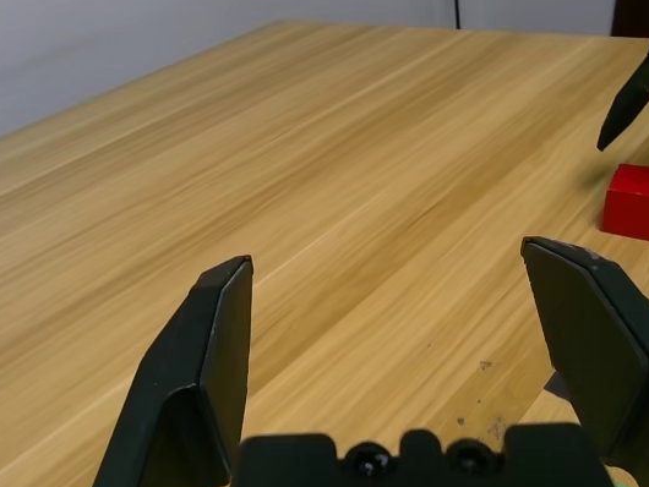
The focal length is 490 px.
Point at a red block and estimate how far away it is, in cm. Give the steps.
Location: (641, 191)
Opposite edges: (631, 237), (645, 166)
Span in the image = √((645 − 631)² + (237 − 166)²) = 72 px
Actual span ≈ 5.5 cm
Distance = focal length × actual span ÷ span in the image = 490 × 5.5 ÷ 72 = 37.4 cm
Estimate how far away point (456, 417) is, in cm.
27.9
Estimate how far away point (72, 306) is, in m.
0.423
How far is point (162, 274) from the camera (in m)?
0.438
